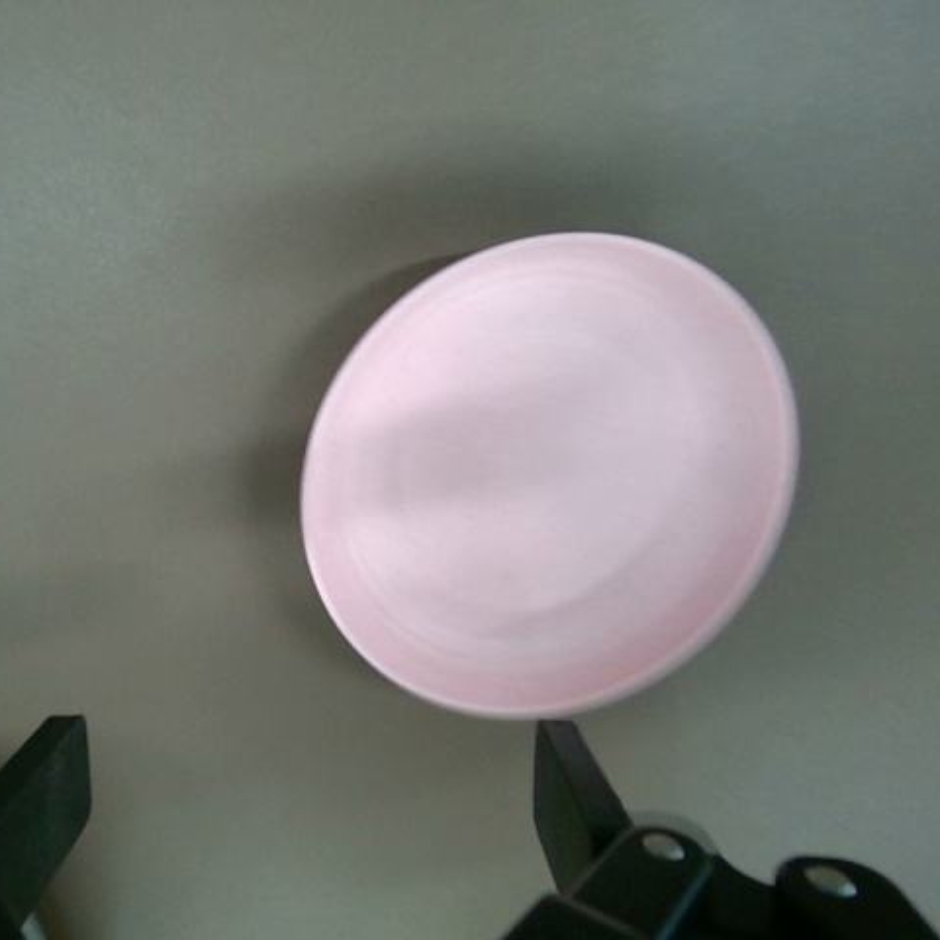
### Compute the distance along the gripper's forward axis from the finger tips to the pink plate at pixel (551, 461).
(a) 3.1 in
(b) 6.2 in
(b)

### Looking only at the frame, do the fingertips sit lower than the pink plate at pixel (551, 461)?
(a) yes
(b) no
(a)

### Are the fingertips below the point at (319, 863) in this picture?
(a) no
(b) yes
(a)

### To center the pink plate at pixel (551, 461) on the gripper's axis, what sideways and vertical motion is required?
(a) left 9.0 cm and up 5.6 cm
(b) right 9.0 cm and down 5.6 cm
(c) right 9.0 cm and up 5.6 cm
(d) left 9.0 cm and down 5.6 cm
(c)

